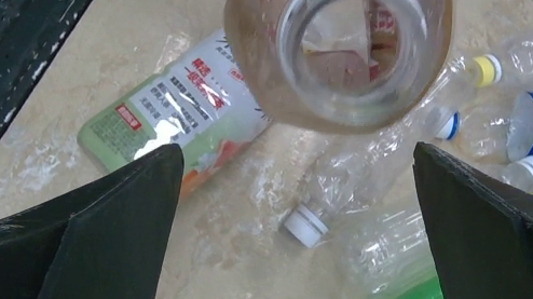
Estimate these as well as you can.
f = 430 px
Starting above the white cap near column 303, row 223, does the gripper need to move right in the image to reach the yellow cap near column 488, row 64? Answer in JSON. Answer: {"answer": "yes"}
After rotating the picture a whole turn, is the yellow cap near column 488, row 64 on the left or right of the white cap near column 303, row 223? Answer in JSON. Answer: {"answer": "right"}
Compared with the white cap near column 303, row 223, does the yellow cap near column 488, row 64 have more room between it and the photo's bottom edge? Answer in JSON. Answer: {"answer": "yes"}
